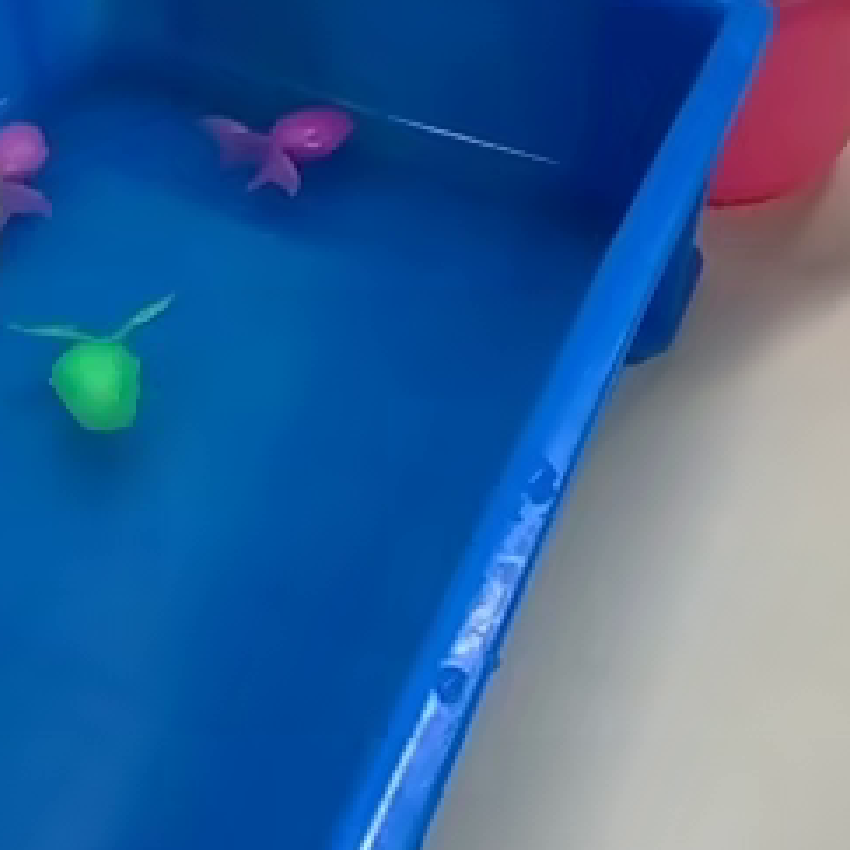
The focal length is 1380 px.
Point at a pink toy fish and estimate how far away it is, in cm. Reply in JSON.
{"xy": [306, 134], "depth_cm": 35.7}
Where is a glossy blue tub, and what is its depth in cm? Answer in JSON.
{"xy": [215, 624], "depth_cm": 25.5}
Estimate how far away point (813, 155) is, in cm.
36.4
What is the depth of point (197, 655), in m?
0.251
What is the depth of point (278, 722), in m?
0.241
